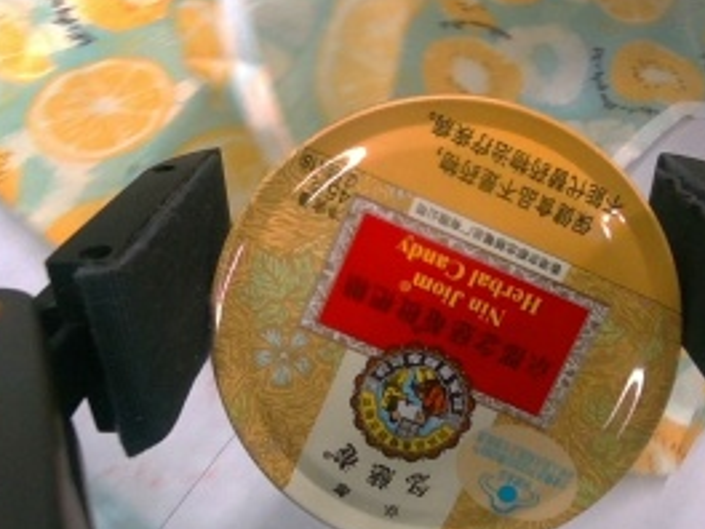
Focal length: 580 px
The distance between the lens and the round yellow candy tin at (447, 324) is 7.7 cm.
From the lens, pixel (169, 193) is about 8.5 cm away.
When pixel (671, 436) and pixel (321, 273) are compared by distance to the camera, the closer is pixel (321, 273).
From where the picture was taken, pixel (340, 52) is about 25.2 cm away.
